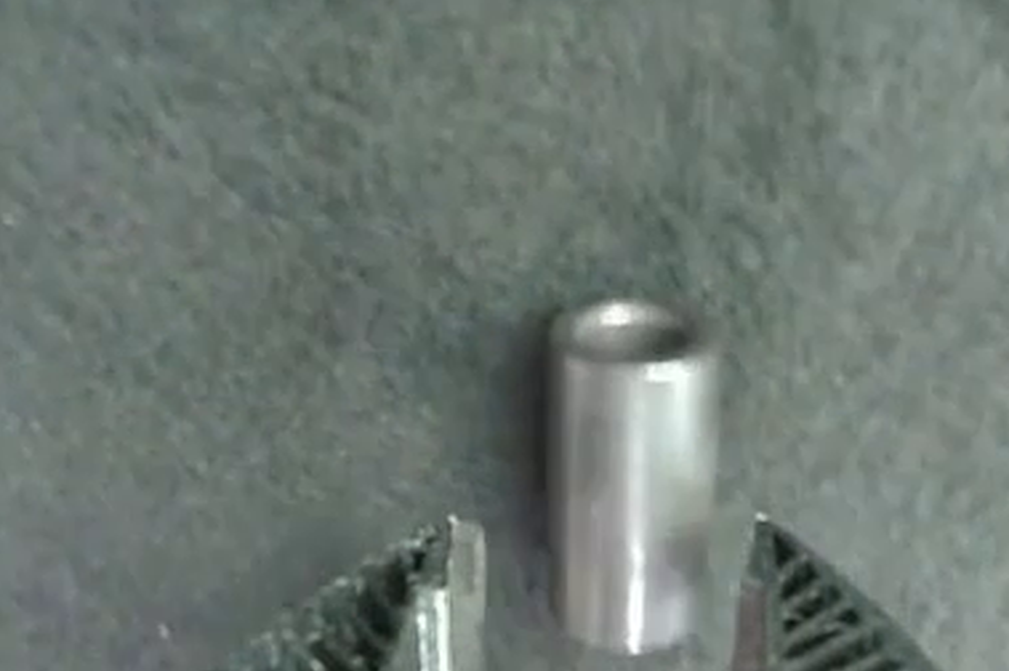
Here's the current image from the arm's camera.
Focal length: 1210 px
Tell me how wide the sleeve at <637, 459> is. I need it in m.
0.019 metres
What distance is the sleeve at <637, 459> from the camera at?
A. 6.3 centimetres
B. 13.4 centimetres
B
